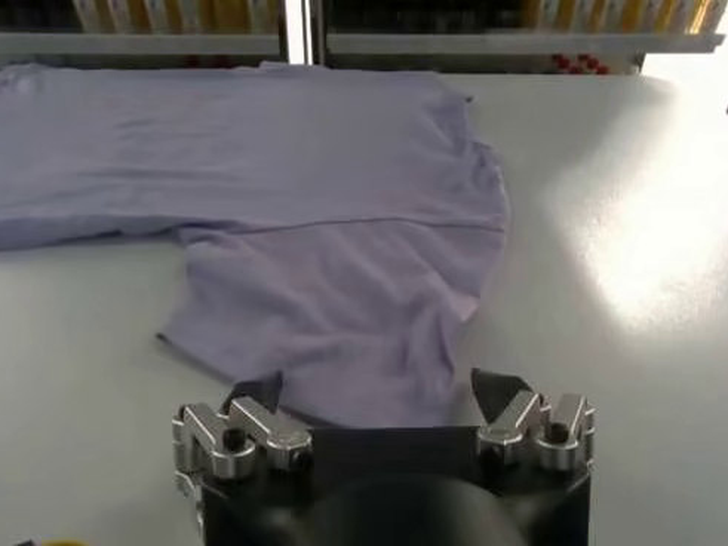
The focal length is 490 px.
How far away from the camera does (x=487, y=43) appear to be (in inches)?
42.45

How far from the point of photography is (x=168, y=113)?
1.662 ft

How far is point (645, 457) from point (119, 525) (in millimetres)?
218

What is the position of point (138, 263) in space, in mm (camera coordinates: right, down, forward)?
(-143, -6, 313)

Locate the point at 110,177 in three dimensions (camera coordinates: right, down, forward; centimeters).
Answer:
(-20.5, -7.7, 39.8)

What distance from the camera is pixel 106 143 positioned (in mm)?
450

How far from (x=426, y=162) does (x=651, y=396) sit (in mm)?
257

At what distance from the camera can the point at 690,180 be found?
40.8cm

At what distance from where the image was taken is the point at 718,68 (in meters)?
1.207

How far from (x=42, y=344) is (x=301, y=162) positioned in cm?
24.0

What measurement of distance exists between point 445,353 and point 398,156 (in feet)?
0.758

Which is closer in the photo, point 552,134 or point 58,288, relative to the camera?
point 58,288

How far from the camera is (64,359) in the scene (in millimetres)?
250

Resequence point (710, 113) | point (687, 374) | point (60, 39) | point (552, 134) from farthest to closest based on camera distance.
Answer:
point (60, 39)
point (710, 113)
point (552, 134)
point (687, 374)

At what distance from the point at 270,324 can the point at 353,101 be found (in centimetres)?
34.6

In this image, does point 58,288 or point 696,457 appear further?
point 58,288

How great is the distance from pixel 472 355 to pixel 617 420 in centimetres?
7.3

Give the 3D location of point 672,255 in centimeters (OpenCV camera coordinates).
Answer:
(20.6, -1.1, 32.5)

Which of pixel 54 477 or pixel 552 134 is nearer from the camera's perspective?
pixel 54 477

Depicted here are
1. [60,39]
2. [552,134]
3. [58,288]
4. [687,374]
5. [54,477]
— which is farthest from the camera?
[60,39]

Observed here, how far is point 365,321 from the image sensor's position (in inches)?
10.52

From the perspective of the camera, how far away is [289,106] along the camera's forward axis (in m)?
0.525

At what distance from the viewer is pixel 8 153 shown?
43.2 centimetres
